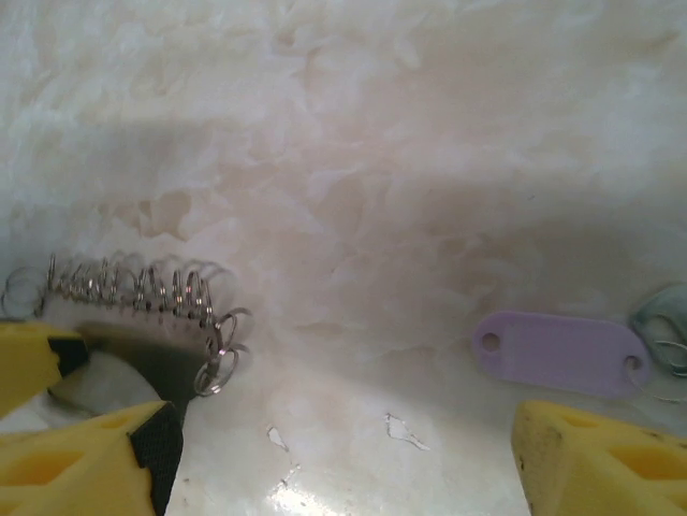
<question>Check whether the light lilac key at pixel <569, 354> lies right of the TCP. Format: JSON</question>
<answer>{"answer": true}</answer>
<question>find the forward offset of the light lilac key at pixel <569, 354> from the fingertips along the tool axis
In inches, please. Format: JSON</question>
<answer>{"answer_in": 1.3}</answer>
